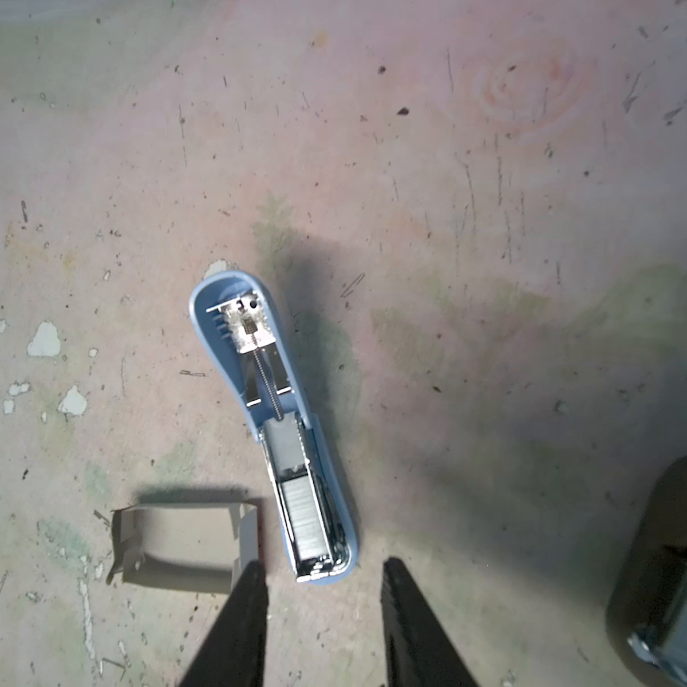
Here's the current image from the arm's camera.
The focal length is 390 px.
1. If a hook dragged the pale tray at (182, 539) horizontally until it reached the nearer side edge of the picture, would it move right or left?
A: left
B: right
A
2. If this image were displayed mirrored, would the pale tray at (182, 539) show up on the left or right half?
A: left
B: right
B
